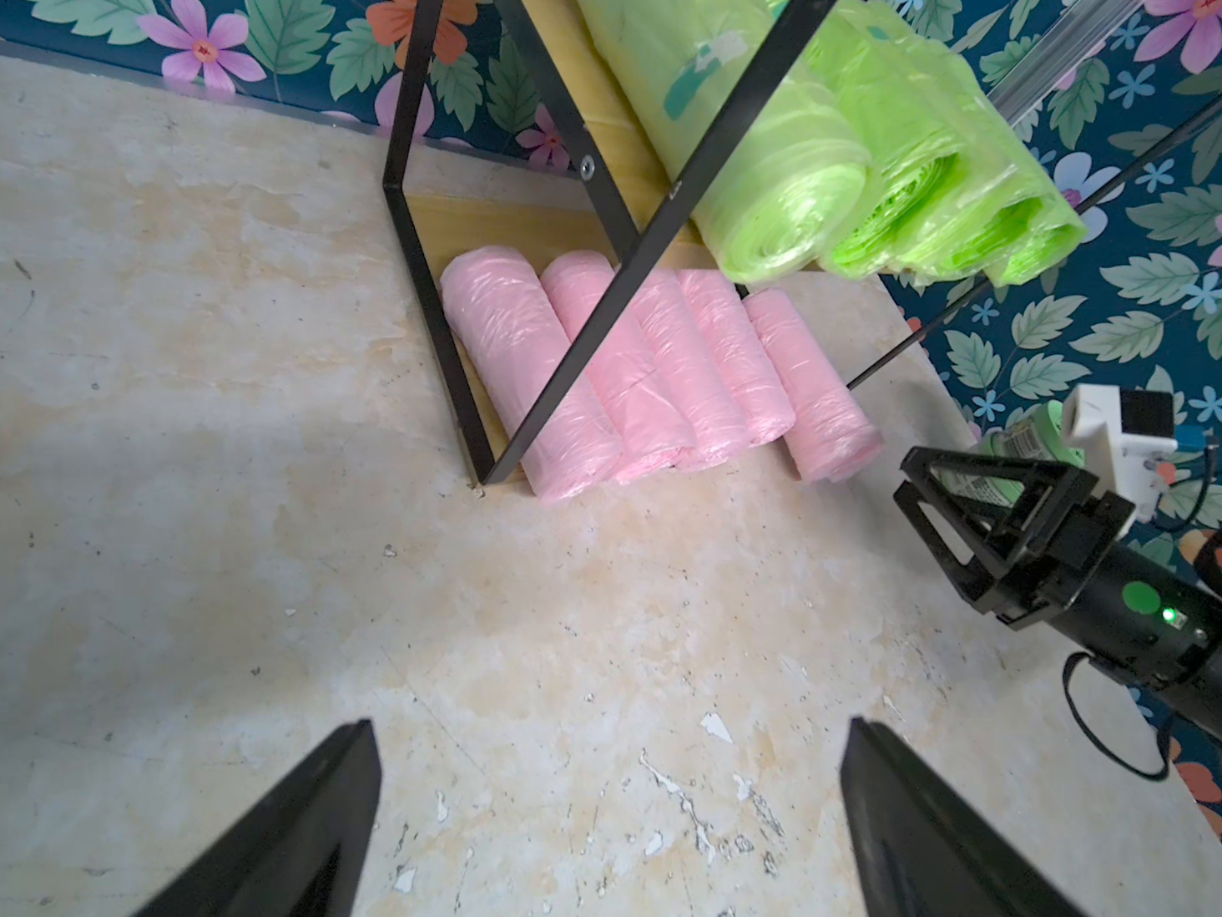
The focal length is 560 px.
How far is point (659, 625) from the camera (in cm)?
31.8
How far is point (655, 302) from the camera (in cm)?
36.0
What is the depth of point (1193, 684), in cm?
25.5
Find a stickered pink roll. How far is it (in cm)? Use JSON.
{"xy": [623, 372], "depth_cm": 31.3}
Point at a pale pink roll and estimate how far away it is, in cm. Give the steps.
Location: (835, 442)
Edge pixels: (752, 325), (853, 473)
Span in the image = sqrt((853 - 752)**2 + (473 - 325)**2) = 179 px
Real span ~ 12.1 cm
Distance = focal length * real span / span in the image = 560 * 12.1 / 179 = 37.9 cm
